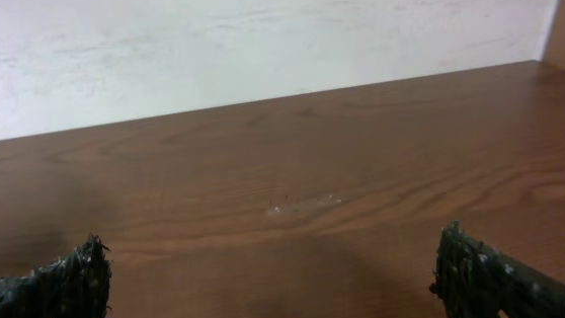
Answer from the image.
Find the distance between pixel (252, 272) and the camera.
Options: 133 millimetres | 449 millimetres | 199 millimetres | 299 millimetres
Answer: 299 millimetres
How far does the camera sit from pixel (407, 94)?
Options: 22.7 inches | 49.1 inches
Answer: 22.7 inches
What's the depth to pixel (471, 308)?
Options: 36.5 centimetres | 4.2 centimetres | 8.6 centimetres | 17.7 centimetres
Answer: 8.6 centimetres
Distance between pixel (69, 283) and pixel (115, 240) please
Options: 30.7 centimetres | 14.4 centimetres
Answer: 30.7 centimetres
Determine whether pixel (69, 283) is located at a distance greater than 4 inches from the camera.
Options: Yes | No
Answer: No
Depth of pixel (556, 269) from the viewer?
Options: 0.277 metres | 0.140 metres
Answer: 0.277 metres
